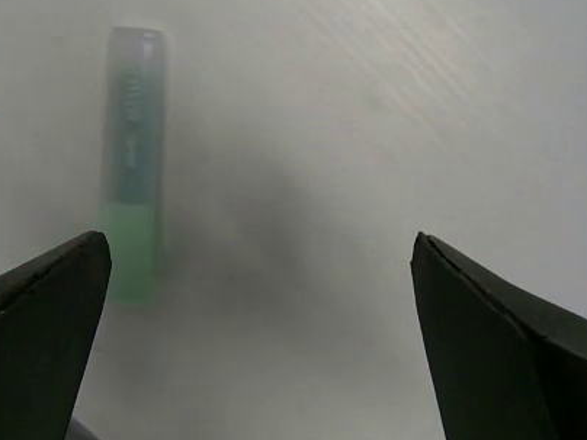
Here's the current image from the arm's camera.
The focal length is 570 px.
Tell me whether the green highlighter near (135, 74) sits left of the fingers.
yes
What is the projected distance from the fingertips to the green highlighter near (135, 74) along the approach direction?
10.0 centimeters
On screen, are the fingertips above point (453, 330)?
yes
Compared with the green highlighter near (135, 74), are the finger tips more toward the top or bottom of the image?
bottom
